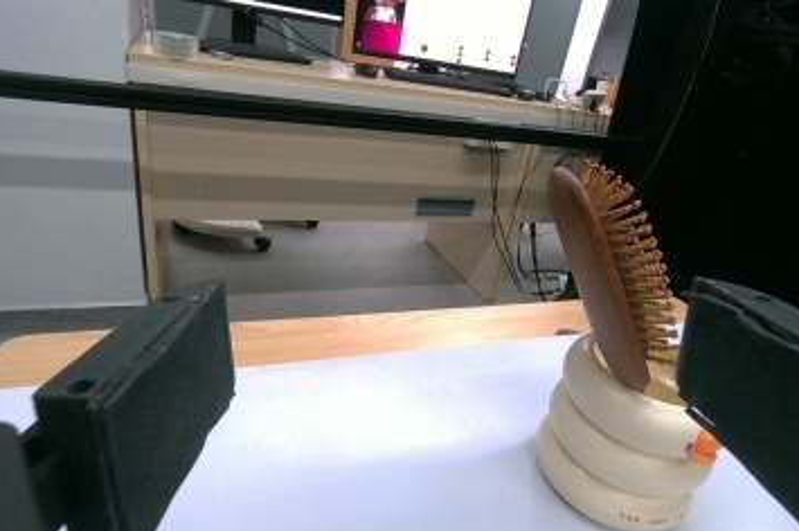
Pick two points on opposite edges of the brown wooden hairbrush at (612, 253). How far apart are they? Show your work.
Real span ≈ 10.6 cm
Endpoints: (584, 172), (649, 359)
Span in pixels = √((649 - 584)² + (359 - 172)²) = 198 px
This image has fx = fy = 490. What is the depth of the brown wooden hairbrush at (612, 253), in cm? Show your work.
Depth = focal length × real span / span in pixels = 490 × 10.6 / 198 = 26.2 cm
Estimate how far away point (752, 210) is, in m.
1.340
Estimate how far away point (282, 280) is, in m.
1.760
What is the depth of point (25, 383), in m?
0.363
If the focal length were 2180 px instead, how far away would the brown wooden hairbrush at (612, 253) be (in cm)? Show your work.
Depth = focal length × real span / span in pixels = 2180 × 10.6 / 198 = 116.7 cm
